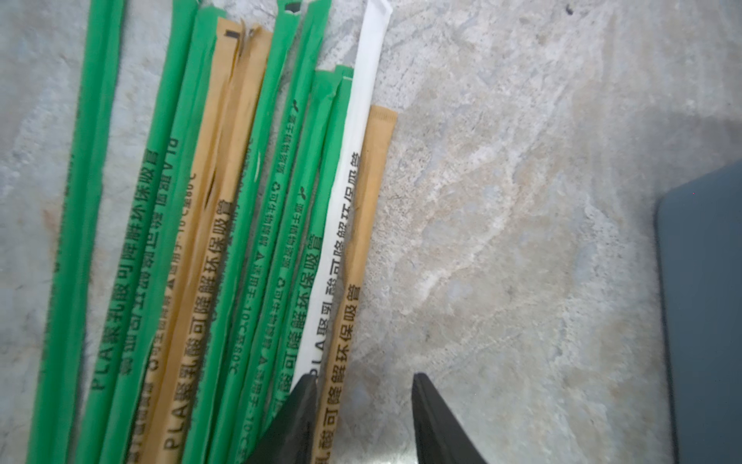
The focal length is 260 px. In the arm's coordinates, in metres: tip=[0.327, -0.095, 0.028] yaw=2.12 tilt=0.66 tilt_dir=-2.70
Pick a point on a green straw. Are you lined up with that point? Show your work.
Green straw: at (292, 331)
Spot straight below the gripper: (364, 370)
Error right in the image ≈ -0.029 m
Error up in the image ≈ 0.016 m
Image right, in the arm's axes = (cos(yaw), sin(yaw)) = (cos(2.12), sin(2.12)) = (-0.522, 0.853)
Image up, in the arm's axes = (-sin(yaw), cos(yaw)) = (-0.853, -0.522)
Move = error right × image right + error up × image up = -0.029 × (-0.522, 0.853) + 0.016 × (-0.853, -0.522) = (0.001, -0.033) m
Goal = tip + move = (0.327, -0.095) + (0.001, -0.033) = (0.328, -0.128) m
Distance to move = √(0.001² + (-0.033)²) = 0.033 m
Lined up (within 0.02 m)? 0.033 ≥ 0.02, so no
